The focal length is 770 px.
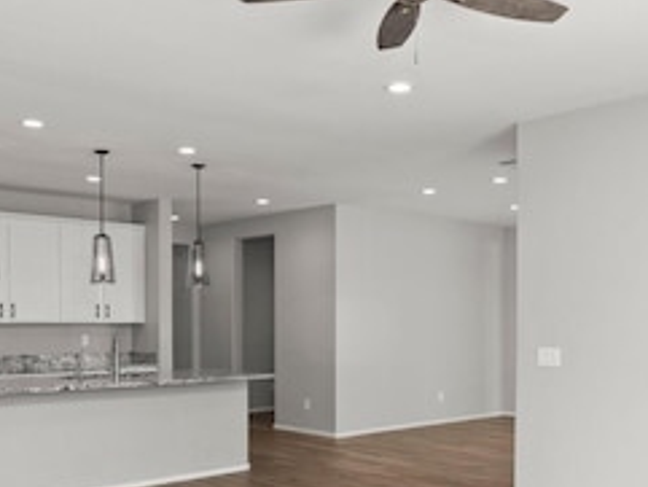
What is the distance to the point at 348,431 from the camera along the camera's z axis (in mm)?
8705

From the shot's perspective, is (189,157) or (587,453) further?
(189,157)

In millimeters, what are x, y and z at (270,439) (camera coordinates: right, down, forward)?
(-606, 2263, 8660)

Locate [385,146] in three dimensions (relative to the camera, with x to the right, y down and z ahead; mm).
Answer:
(494, -725, 6161)

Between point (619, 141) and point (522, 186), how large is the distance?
28.2 inches

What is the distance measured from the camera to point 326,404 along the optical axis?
876 cm

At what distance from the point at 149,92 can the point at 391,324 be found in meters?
5.25

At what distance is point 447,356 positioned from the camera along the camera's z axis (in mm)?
10002

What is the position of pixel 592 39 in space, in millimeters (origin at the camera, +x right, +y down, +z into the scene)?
(1296, -960, 3801)

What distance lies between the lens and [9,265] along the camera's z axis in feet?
25.3

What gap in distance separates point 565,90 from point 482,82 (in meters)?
0.54

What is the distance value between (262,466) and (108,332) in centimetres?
269

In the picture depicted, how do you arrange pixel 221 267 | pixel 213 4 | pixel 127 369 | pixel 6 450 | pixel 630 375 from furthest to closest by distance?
pixel 221 267, pixel 127 369, pixel 6 450, pixel 630 375, pixel 213 4

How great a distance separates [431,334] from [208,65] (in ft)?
20.5

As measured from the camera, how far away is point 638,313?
15.2 feet

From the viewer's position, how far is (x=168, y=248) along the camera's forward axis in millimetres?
8663

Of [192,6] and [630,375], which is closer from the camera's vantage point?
[192,6]

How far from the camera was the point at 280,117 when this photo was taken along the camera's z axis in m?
5.31

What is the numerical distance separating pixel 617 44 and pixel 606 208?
1.28m

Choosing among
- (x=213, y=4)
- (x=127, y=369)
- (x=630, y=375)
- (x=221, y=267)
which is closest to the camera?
(x=213, y=4)

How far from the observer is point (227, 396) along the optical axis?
685 centimetres

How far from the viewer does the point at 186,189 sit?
8.13 metres

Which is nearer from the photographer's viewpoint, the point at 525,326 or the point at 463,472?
the point at 525,326
